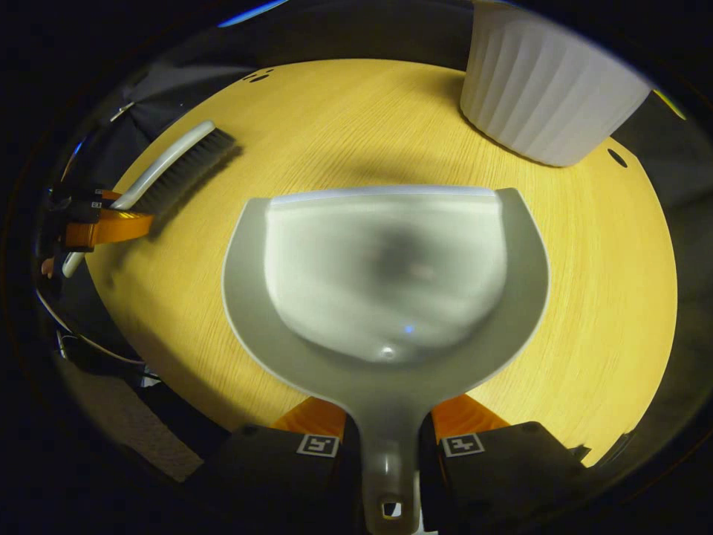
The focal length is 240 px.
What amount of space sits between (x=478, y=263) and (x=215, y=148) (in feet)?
0.936

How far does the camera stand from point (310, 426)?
3.26 inches

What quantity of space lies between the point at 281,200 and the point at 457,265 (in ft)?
0.473

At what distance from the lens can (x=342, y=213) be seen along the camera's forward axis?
0.562 feet

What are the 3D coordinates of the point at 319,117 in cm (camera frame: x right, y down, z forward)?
(-5.3, -21.2, 23.9)

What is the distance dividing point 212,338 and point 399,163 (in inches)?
9.67

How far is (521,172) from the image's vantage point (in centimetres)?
18.7

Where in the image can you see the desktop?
[603,296]

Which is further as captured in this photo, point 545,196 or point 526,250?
point 545,196

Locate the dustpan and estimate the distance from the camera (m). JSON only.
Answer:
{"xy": [388, 282], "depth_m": 0.159}

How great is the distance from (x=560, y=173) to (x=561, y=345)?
0.223 metres

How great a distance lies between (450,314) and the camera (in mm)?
144

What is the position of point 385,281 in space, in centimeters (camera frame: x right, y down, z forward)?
(1.9, 1.1, 15.9)

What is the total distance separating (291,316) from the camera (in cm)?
16.1

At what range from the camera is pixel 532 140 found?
6.19 inches

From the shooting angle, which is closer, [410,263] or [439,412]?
[439,412]

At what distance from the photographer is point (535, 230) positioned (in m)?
0.122

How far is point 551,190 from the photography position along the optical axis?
177mm

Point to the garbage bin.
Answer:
[544,96]
